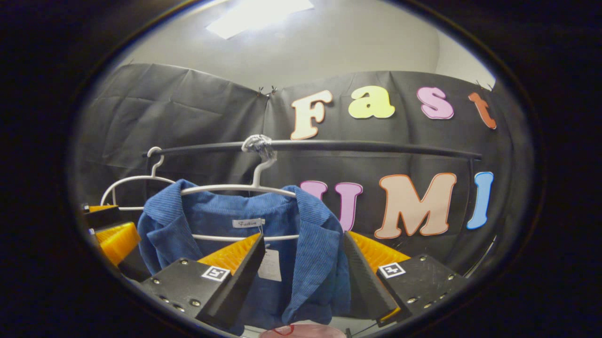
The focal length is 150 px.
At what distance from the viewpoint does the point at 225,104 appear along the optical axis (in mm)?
805

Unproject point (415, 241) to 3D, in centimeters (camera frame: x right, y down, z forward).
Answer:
(48.3, 33.6, 43.1)

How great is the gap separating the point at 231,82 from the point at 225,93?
0.147m

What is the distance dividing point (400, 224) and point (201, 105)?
1.283 m

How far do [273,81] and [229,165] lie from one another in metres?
1.033

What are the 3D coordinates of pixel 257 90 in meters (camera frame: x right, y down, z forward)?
(-0.386, -0.812, 1.079)

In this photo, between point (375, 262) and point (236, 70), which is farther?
point (236, 70)

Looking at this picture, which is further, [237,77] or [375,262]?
[237,77]

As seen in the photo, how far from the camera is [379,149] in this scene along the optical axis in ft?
0.702

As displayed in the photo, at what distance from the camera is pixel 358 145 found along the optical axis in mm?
217

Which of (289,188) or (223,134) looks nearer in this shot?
(289,188)

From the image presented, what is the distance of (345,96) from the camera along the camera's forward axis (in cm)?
72.7

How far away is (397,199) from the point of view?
50.2 cm

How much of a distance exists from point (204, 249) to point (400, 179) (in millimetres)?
650

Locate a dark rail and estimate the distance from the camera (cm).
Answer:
(357, 146), 21.7 cm

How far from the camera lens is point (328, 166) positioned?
0.713 metres

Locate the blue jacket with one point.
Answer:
[321,250]

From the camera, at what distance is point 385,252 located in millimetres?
88

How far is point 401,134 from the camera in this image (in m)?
0.538
